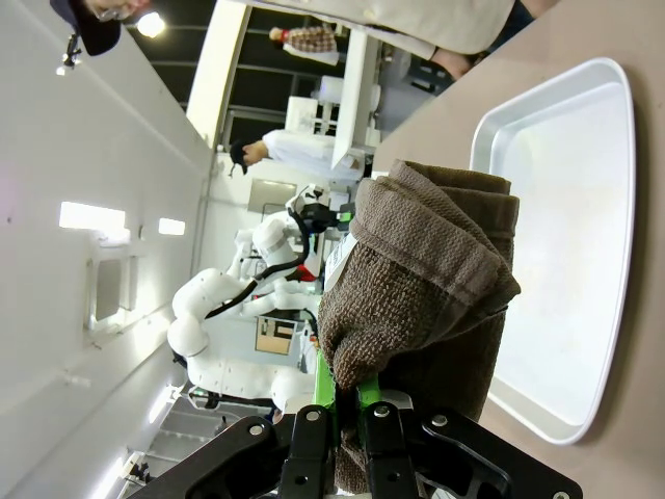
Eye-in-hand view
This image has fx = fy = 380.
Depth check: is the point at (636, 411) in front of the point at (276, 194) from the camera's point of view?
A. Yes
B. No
A
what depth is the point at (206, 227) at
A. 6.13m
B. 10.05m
A
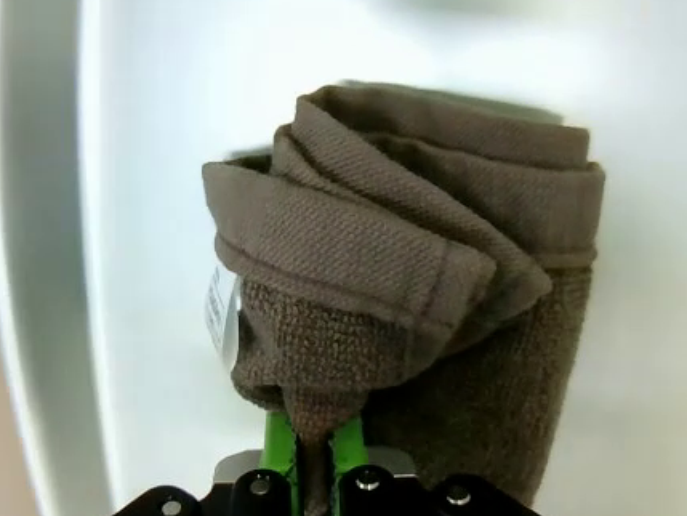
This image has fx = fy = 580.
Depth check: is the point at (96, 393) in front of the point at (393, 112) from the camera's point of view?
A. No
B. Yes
A
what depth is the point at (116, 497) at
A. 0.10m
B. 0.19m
B
